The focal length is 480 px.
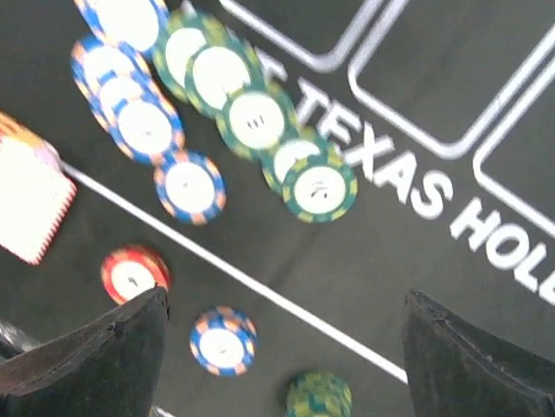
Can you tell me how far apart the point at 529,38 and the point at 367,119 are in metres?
0.083

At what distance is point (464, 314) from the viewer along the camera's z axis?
281 millimetres

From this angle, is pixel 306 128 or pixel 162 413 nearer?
pixel 306 128

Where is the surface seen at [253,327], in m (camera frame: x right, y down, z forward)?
(-0.015, 0.076, 0.302)

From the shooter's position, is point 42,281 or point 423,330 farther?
point 42,281

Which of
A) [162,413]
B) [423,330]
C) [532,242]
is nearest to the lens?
[423,330]

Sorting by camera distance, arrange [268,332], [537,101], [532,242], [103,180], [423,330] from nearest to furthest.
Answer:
[423,330] → [537,101] → [532,242] → [103,180] → [268,332]

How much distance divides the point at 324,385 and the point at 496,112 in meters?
0.187

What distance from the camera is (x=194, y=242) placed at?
0.289 m

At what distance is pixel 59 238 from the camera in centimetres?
30.1

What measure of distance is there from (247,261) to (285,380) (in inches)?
3.57

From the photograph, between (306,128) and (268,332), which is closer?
(306,128)

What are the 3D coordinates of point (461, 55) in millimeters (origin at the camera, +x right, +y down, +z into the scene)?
(88, -73, 233)

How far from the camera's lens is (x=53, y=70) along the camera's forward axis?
264 mm

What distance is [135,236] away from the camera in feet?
0.962

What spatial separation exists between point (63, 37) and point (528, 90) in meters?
0.238

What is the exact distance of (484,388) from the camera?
3.29 inches

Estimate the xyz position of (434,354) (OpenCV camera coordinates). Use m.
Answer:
(0.037, 0.035, 0.112)

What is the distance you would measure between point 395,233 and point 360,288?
0.134 ft

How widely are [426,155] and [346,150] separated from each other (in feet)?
0.137

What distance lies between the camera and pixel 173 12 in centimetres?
24.5

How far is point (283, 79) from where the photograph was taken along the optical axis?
24.9 centimetres

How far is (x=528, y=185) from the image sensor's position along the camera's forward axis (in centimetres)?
24.9
